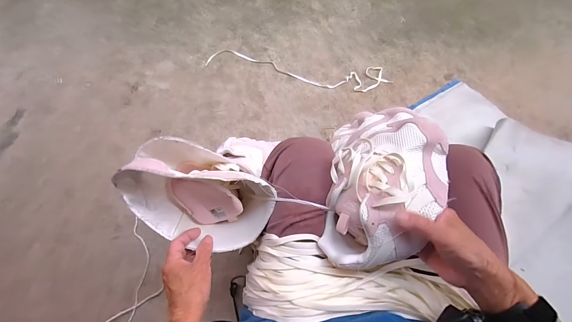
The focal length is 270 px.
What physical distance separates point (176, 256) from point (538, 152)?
40.49 inches

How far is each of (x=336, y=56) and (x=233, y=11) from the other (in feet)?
1.665

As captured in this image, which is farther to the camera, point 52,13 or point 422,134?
point 52,13

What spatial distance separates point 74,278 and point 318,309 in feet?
2.766

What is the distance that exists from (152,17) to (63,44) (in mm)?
411

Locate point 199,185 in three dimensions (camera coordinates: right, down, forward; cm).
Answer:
(-12.8, 3.6, 39.2)

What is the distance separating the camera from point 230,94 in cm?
99.0

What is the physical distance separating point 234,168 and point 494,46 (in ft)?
3.888

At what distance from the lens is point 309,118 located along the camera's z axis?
3.069 feet

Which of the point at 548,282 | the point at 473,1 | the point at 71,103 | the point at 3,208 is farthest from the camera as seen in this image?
the point at 473,1

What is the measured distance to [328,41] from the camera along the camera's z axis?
1078 mm

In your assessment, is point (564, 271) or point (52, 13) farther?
point (52, 13)

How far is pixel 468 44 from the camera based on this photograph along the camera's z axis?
1026 millimetres

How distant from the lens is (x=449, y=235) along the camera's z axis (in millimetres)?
283

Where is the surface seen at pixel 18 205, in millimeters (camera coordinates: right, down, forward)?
(-888, 147, 880)

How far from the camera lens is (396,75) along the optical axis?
38.77 inches

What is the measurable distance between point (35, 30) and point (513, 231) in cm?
199.2

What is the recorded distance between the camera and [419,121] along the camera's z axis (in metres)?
0.383

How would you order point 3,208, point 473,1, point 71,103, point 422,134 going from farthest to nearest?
point 473,1
point 71,103
point 3,208
point 422,134

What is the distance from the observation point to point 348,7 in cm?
114.5

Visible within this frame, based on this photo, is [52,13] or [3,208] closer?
[3,208]

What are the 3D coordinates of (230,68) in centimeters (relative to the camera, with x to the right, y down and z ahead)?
(-21.8, -36.4, 104.9)

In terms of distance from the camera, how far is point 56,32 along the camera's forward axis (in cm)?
118.3
